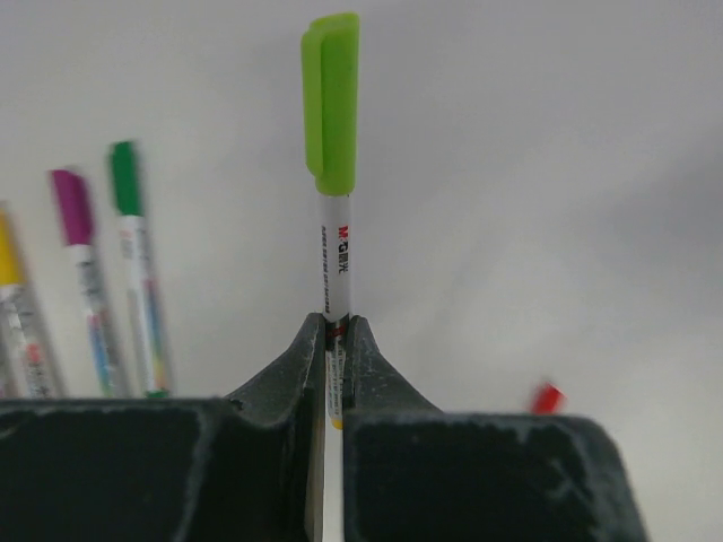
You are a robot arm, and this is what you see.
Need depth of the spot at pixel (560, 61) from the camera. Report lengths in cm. 31.4
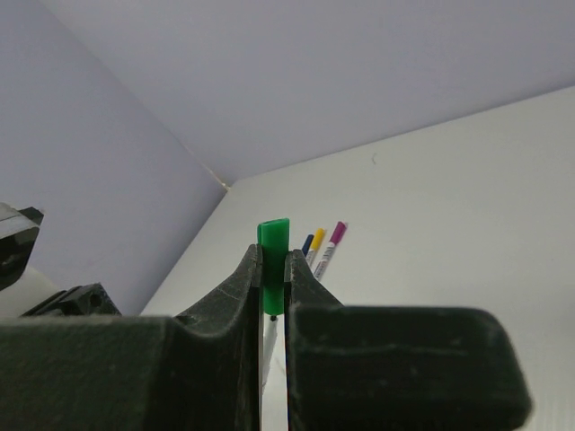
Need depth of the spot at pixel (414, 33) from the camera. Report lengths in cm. 51.6
